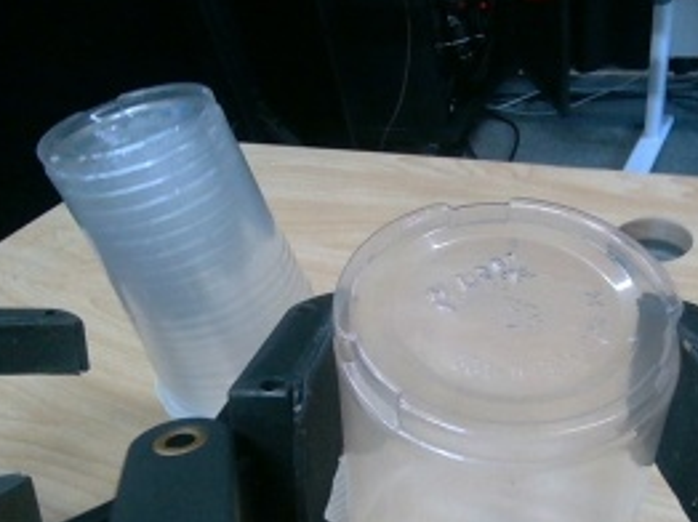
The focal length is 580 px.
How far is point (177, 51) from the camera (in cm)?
132.8
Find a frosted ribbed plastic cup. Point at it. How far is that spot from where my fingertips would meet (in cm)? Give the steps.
Where the fingertips would meet: at (481, 344), depth ≈ 11.2 cm
Frosted ribbed plastic cup: at (147, 171), depth ≈ 15.4 cm
Ahead = object depth − fingertip depth = 15.4 − 11.2 = 4.2 cm
Right of the fingertips ≈ -8.6 cm
Down from the fingertips ≈ -4.4 cm
Distance = √(ahead² + right² + down²) = √(4.2² + (-8.6)² + (-4.4)²) = 10.5 cm
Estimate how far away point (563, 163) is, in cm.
168.6
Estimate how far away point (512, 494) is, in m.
0.076
